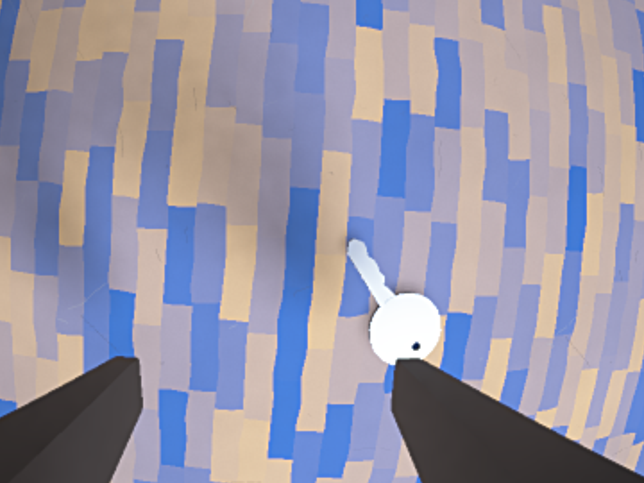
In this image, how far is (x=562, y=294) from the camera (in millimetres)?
182

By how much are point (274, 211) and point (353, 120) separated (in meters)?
0.044

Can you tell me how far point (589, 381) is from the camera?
18.8 centimetres

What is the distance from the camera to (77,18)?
0.147m

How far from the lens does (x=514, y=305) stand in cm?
17.9

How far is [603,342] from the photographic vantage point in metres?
0.187

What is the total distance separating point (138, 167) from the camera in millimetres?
156

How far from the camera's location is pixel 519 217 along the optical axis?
17.6 cm

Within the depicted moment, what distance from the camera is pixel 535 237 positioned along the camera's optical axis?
0.178 metres

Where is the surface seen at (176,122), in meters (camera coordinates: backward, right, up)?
(-0.156, -0.052, 0.043)

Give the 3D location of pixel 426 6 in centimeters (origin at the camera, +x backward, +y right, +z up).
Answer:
(-16.4, 4.4, 9.2)

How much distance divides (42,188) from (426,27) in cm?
16.3

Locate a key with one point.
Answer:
(396, 313)
